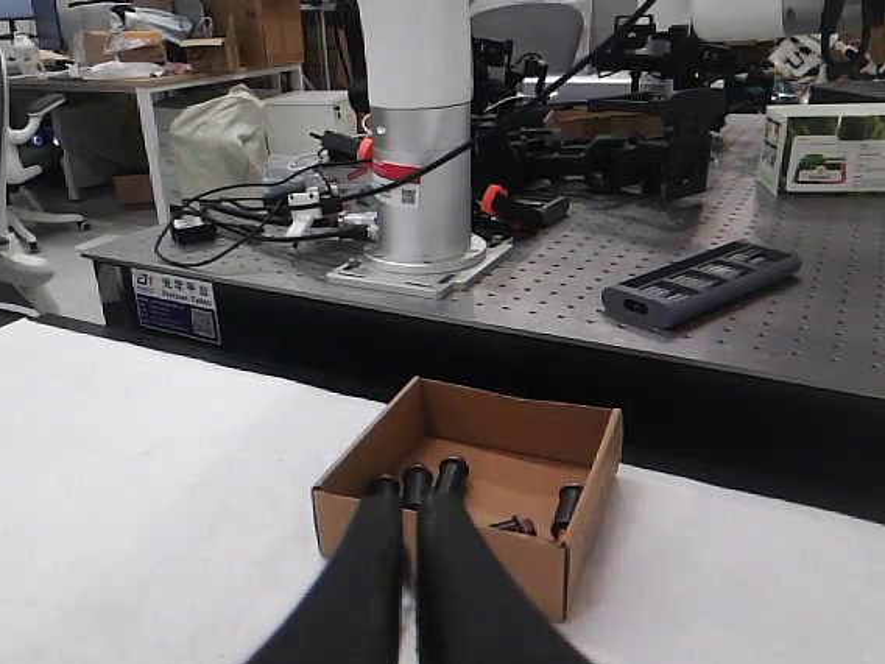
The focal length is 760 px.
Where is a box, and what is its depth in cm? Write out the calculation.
Location: (820, 147)
Edges: (828, 105), (828, 192)
Size in the image = 192 - 105 = 87 px
Physical size ≈ 10.3 cm
Distance from the camera = focal length · physical size / size in the image = 760 · 10.3 / 87 = 90.0 cm
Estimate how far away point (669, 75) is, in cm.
128.4
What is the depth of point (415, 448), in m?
0.566
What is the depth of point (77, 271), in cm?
318.6
